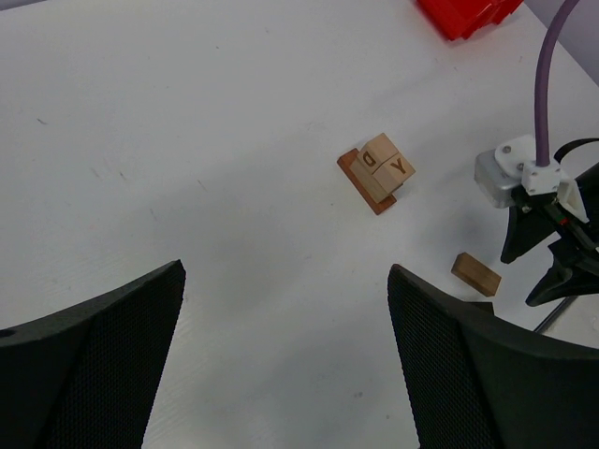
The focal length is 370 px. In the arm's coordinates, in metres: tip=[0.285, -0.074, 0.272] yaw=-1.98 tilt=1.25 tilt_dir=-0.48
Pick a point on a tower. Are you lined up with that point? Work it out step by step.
Tower: pixel (377, 168)
Where the gripper would land if lowered straight down: (241, 328)
Gap right in the image ~ 0.141 m
Gap up in the image ~ 0.178 m
Image right, in the arm's axes = (cos(yaw), sin(yaw)) = (cos(-1.98), sin(-1.98)) = (-0.398, -0.917)
Image up, in the arm's axes = (-sin(yaw), cos(yaw)) = (0.917, -0.398)
Move = gap right * image right + gap up * image up = 0.141 * (-0.398, -0.917) + 0.178 * (0.917, -0.398) = (0.107, -0.200) m
Target = tip + move = (0.285, -0.074) + (0.107, -0.200) = (0.392, -0.274) m
Length of the move = sqrt(0.107**2 + (-0.200)**2) = 0.227 m
Lined up (within 0.02 m)? 0.227 >= 0.02, so no
